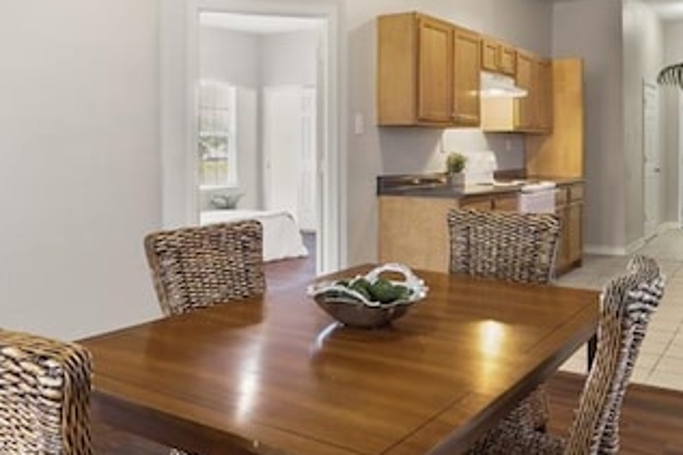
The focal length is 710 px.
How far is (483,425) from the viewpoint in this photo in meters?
1.33

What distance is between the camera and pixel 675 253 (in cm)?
777

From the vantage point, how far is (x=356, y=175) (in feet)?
15.8

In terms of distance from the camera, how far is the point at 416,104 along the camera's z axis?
15.7 feet

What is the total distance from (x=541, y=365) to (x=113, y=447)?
2033mm

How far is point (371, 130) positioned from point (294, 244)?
10.3ft

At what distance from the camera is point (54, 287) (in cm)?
382

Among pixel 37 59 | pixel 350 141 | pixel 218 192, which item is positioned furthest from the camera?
pixel 218 192

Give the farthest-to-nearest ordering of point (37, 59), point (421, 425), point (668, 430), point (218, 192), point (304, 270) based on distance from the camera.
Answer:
point (218, 192) → point (304, 270) → point (37, 59) → point (668, 430) → point (421, 425)

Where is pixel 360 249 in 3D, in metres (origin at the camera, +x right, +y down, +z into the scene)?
(0.14, 0.14, 4.93)

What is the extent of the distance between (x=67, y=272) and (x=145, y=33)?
4.76 ft

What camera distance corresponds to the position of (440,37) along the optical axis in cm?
499

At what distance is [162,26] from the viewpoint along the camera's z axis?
4.25 meters

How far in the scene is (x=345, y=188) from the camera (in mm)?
4720

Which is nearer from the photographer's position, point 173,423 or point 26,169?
point 173,423

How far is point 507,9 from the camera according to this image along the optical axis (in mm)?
6683

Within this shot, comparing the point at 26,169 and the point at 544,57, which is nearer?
the point at 26,169

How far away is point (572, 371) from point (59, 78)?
3.16 meters

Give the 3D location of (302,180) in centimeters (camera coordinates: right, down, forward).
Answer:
(-52, -67, 972)

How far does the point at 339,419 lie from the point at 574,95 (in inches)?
258

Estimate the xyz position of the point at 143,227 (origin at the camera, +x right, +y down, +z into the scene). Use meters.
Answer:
(-1.17, -0.01, 4.25)

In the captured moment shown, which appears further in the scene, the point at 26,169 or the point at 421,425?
the point at 26,169

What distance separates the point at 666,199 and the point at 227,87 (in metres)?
6.25
